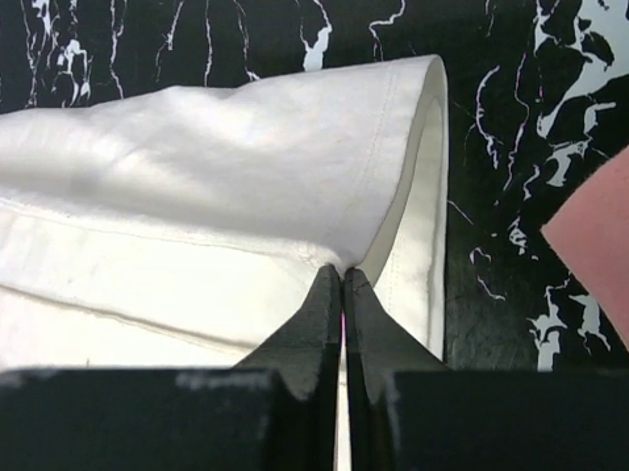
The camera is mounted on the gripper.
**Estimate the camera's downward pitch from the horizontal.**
58°

